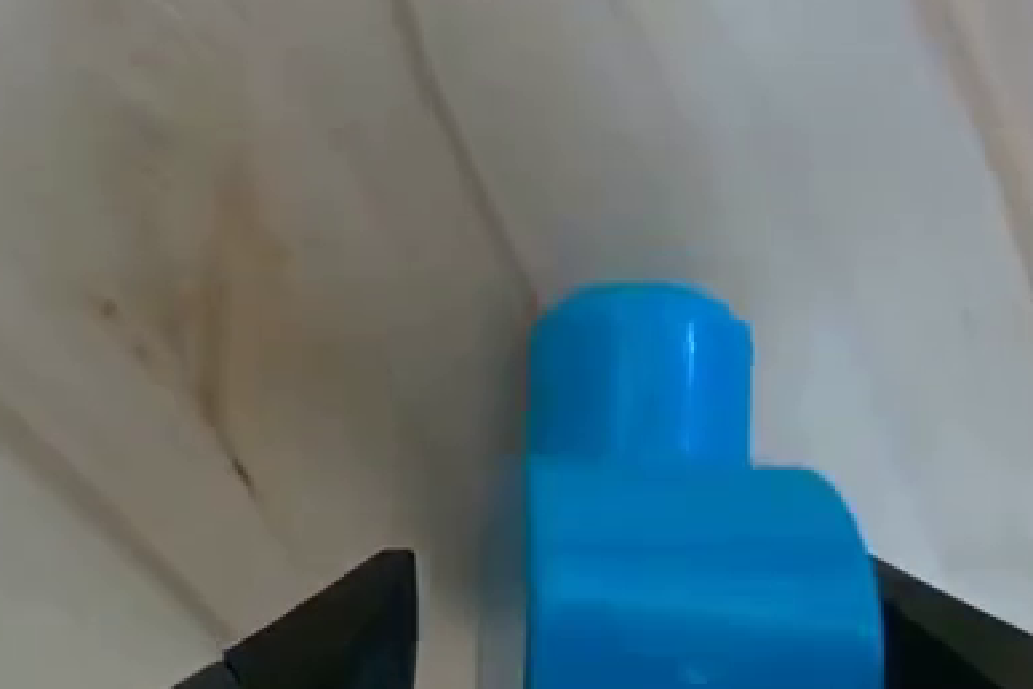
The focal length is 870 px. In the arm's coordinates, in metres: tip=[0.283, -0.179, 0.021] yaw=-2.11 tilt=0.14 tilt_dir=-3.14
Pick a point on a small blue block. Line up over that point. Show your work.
Small blue block: at (690, 599)
Spot straight below the gripper: (611, 590)
Offset right in the image: about 0.001 m
Offset up in the image: about 0.020 m
Image right, in the arm's axes = (cos(yaw), sin(yaw)) = (cos(-2.11), sin(-2.11)) = (-0.513, -0.858)
Image up, in the arm's axes = (-sin(yaw), cos(yaw)) = (0.858, -0.513)
Move = offset right * image right + offset up * image up = 0.001 * (-0.513, -0.858) + 0.020 * (0.858, -0.513) = (0.017, -0.011) m
Goal = tip + move = (0.283, -0.179) + (0.017, -0.011) = (0.300, -0.190) m
Length of the move = sqrt(0.017^2 + (-0.011)^2) = 0.02025 m
Lined up before moving (within 0.02 m)? 0.02025 >= 0.02, so no
